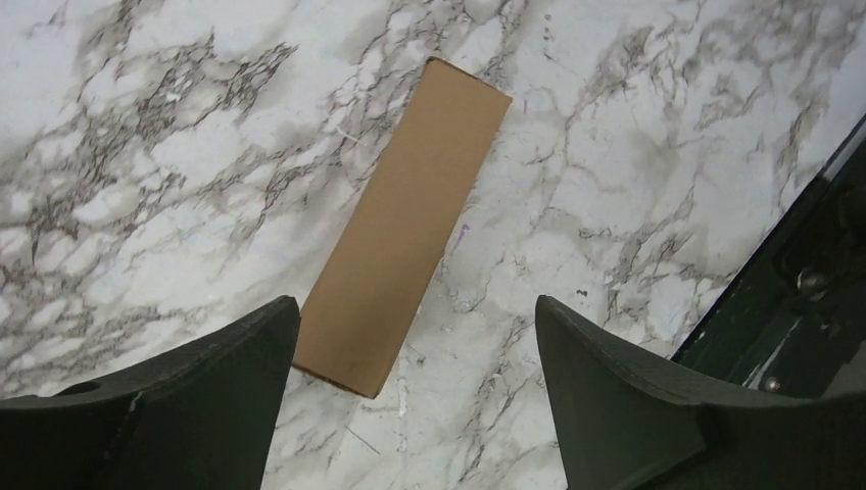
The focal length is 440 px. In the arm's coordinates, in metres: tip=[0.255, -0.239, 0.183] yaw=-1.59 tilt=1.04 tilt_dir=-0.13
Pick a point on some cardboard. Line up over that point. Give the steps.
Cardboard: pixel (362, 303)
Where the gripper would land: (394, 311)
Gap right in the picture ~ -0.016 m
Gap up in the picture ~ 0.005 m
Picture right, in the arm's axes = (cos(yaw), sin(yaw)) = (cos(-1.59), sin(-1.59)) = (-0.019, -1.000)
Picture up, in the arm's axes = (-sin(yaw), cos(yaw)) = (1.000, -0.019)
Move = gap right * picture right + gap up * picture up = -0.016 * (-0.019, -1.000) + 0.005 * (1.000, -0.019) = (0.005, 0.016) m
Goal = tip + move = (0.255, -0.239) + (0.005, 0.016) = (0.260, -0.223) m
Distance to move = sqrt(0.005**2 + 0.016**2) = 0.017 m
Lined up before the move (within 0.02 m)? 0.017 < 0.02, so yes
